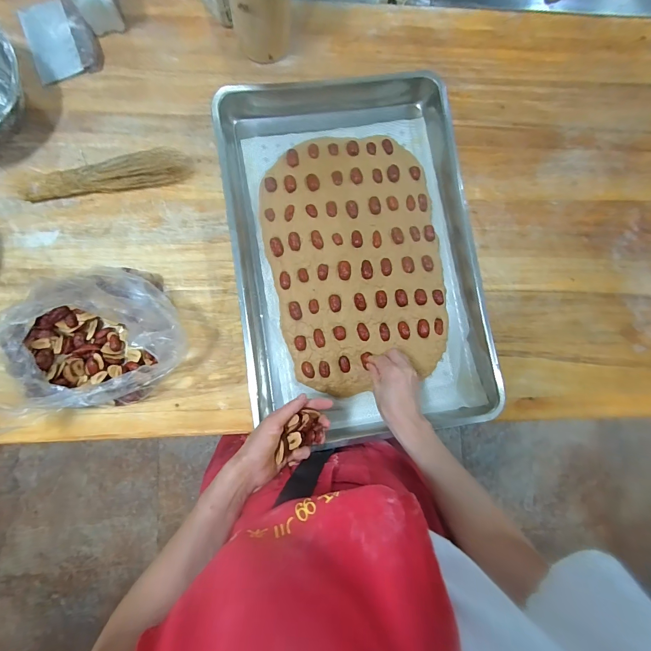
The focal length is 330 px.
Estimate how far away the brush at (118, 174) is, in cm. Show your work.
Opposite edges: (23, 185), (194, 163)
True size across the view ≈ 28.1 cm
Apparent size = √((194 − 23)² + (185 − 163)²) = 172 px
Depth = focal length × true size ÷ apparent size = 330 × 28.1 ÷ 172 = 53.9 cm
